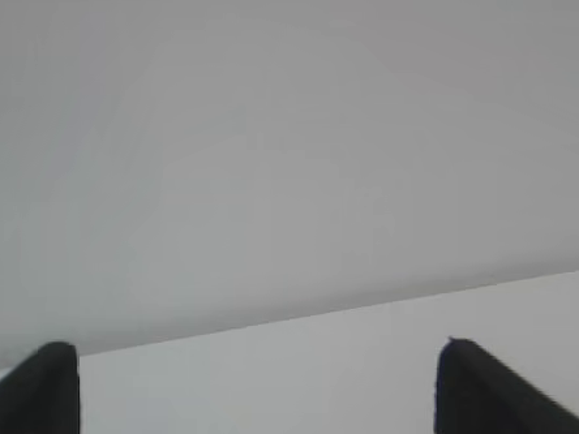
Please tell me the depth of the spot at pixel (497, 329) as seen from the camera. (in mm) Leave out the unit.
499
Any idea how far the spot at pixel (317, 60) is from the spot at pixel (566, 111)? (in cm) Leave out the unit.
21.6
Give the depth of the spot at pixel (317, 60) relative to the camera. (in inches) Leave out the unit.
17.1
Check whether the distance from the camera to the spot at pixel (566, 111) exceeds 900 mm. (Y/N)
N
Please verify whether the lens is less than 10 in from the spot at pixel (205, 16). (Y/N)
N
